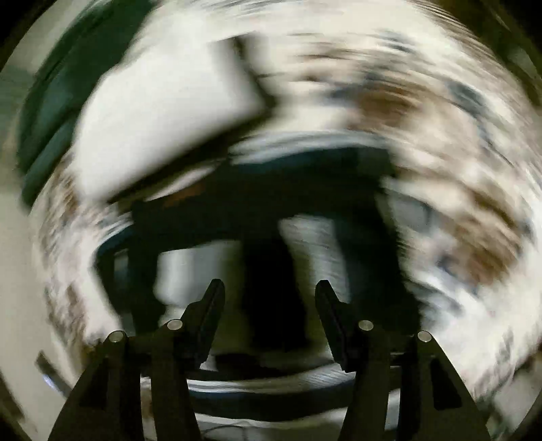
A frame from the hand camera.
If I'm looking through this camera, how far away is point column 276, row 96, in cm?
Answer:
24.9
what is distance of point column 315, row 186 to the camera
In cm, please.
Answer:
21.8
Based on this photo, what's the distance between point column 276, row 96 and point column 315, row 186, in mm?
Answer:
148
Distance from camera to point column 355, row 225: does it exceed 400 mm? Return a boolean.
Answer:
False
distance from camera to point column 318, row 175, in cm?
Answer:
21.6
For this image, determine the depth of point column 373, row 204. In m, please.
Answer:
0.205
